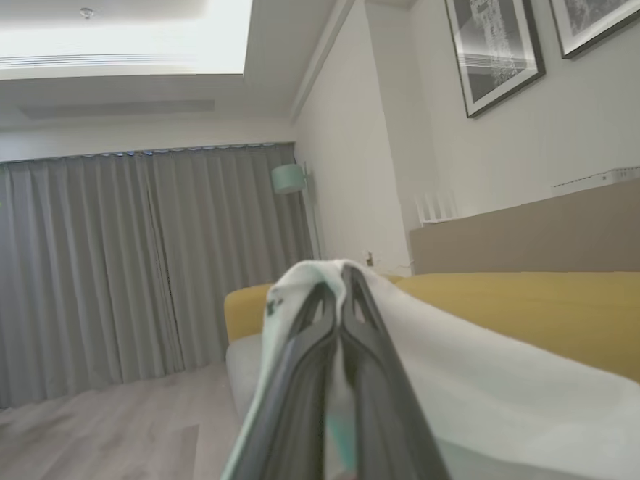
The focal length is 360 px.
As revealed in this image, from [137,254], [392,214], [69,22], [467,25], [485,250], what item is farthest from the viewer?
[137,254]

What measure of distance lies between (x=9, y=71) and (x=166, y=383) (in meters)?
2.474

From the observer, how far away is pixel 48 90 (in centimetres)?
263.6

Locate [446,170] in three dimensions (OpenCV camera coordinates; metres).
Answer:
(0.667, -0.366, 1.848)

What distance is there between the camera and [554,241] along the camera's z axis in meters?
1.016

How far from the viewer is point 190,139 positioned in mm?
3393

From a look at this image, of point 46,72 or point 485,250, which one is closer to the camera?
point 485,250

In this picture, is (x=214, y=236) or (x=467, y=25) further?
(x=214, y=236)

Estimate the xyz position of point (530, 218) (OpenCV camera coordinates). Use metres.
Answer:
(0.667, -0.069, 1.093)

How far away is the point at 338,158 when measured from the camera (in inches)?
101.61

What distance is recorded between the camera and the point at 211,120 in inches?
136.35

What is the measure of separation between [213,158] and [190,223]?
2.203 ft

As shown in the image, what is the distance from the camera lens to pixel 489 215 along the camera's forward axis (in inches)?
49.73

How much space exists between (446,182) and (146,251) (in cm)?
265.4

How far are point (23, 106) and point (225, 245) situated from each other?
189.5cm

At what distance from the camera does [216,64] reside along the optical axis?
2700mm

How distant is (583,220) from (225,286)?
297.1 cm

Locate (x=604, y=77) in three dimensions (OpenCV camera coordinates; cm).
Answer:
(88.7, -50.8, 105.0)

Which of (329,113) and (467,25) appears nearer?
(467,25)

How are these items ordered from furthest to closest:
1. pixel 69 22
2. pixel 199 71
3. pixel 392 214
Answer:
pixel 199 71 > pixel 69 22 > pixel 392 214

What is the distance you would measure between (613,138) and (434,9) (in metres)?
1.161

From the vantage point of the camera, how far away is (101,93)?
109.89 inches

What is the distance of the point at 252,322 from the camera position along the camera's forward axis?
261.5 centimetres
